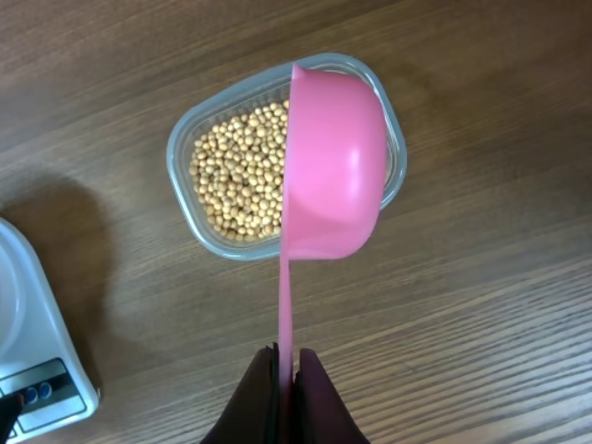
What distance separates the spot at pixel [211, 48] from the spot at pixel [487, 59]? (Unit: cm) 23.5
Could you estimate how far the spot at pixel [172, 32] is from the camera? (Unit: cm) 34.9
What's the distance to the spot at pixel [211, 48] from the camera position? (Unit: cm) 34.8
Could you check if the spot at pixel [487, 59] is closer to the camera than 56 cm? Yes
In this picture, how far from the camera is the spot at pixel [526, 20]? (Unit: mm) 333
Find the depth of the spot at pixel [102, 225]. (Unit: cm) 35.8
